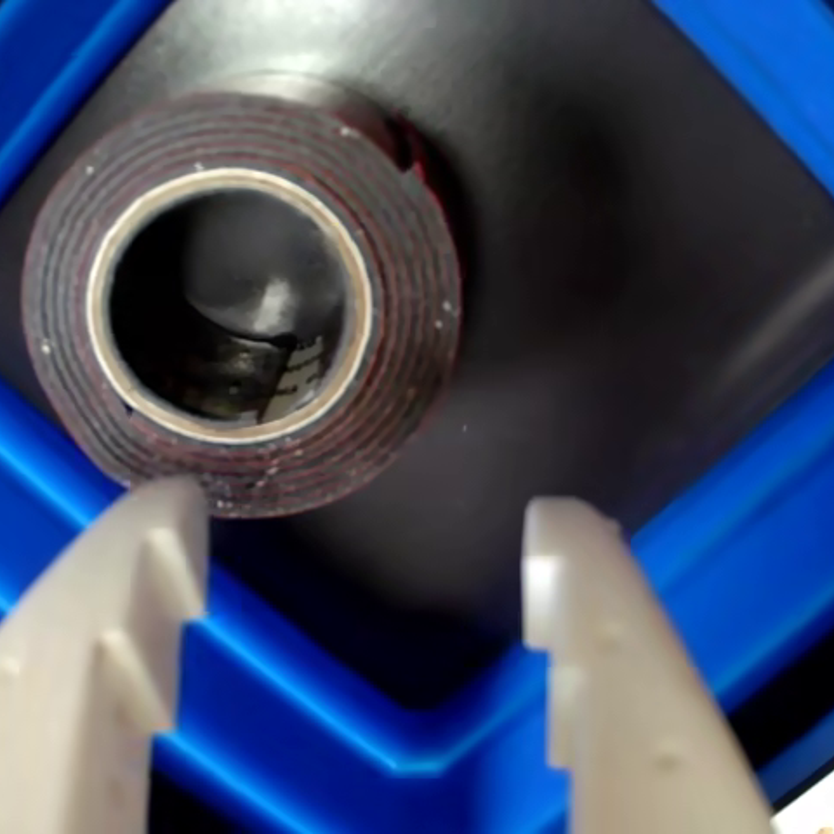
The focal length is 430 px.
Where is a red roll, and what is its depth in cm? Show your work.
Pixel: (405, 296)
Edges: (35, 224), (447, 376)
Apparent span = √((447 - 35)² + (376 - 224)²) = 439 px
Real span ≈ 11.5 cm
Depth = focal length × real span / apparent span = 430 × 11.5 / 439 = 11.3 cm
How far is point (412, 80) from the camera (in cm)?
13.1
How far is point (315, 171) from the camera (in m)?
0.106
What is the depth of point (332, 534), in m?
0.160
